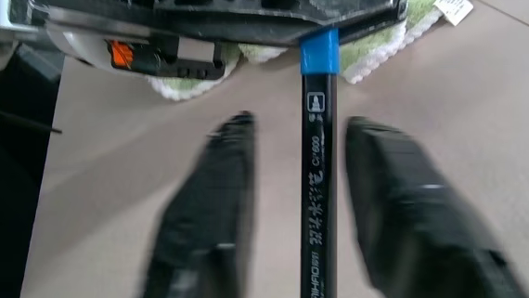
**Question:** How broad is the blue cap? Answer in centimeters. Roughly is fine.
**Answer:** 1 cm.

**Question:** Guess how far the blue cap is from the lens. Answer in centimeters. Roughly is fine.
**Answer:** 10 cm.

